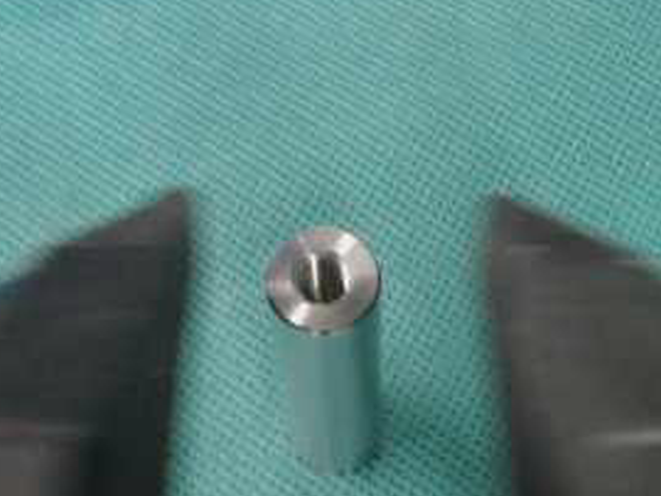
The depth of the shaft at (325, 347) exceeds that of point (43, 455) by 6.3 cm.
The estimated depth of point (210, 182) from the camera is 21.8 cm.
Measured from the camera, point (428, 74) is 22.4 cm away.
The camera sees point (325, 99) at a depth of 22.3 cm.
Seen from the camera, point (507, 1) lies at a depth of 22.9 cm.
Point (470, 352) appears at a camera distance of 20.7 cm.
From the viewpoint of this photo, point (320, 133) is 22.1 cm away.
